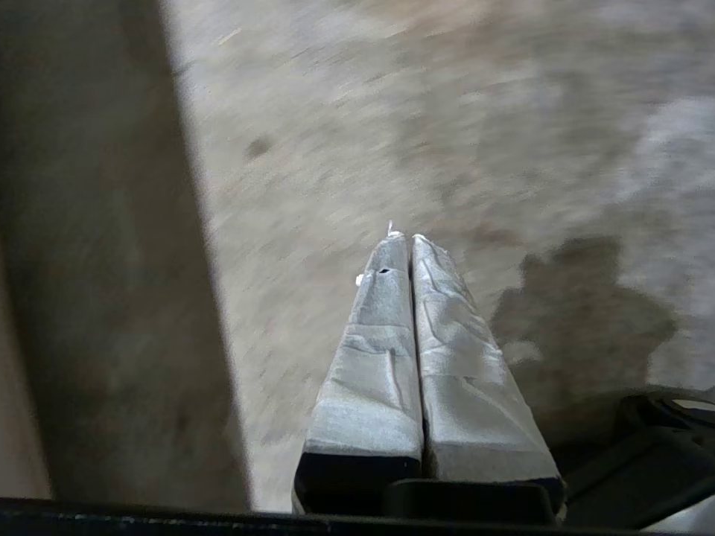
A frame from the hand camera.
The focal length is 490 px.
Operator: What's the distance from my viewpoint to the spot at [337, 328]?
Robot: 533 millimeters
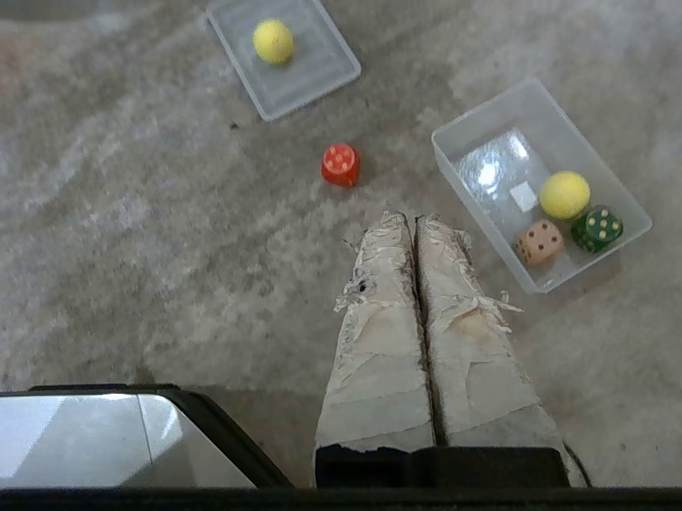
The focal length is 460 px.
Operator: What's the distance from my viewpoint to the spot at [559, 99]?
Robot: 700 millimeters
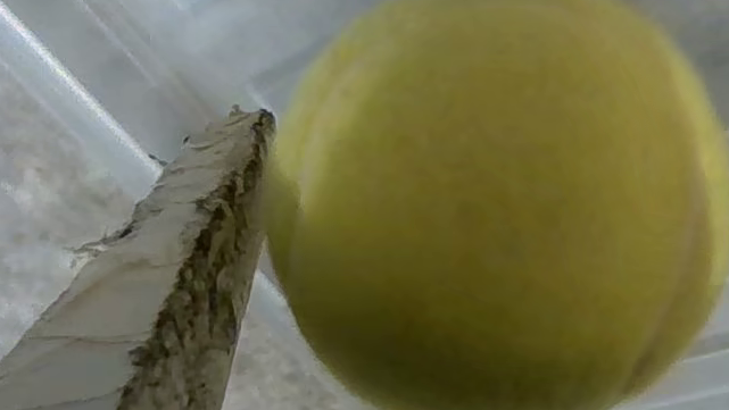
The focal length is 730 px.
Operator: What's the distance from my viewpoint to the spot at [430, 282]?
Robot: 92 millimeters
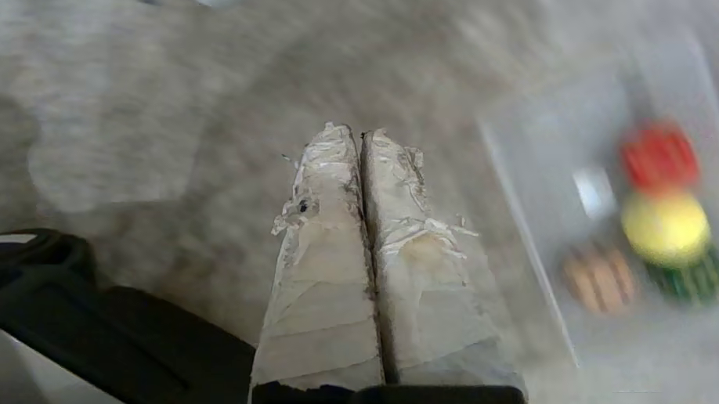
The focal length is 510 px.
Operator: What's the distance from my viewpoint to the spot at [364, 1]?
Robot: 466 millimeters
